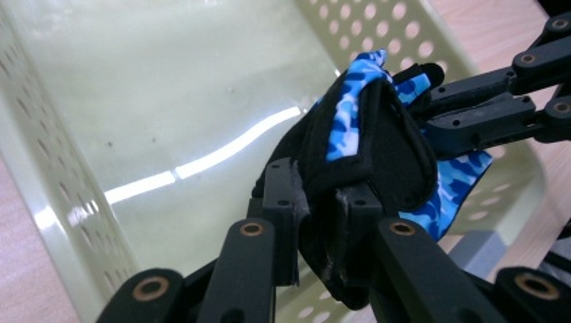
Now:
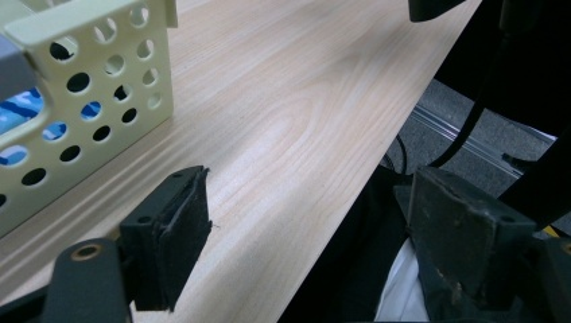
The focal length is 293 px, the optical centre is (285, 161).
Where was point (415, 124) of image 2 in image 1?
hidden
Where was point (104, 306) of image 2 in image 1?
on the gripper
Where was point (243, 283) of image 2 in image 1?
out of view
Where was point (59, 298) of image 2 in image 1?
on the gripper
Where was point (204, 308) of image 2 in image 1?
out of view
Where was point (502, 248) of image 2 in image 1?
on the gripper
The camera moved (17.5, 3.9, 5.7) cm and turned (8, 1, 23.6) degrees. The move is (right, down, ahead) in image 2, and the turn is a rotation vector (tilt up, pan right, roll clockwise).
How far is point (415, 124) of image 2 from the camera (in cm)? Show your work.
In image 1: hidden, so can't triangulate
Depth ≈ 120.4 cm
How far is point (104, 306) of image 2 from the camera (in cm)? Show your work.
In image 1: it moves with the camera, so can't triangulate
Depth ≈ 4.8 cm
